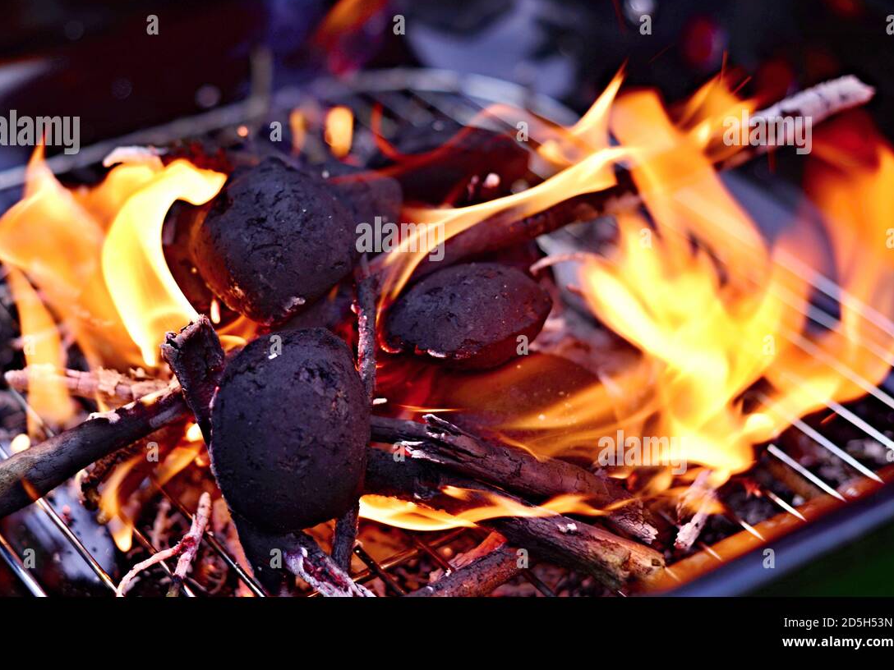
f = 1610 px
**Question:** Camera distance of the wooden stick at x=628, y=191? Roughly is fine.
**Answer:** Roughly 23 in.

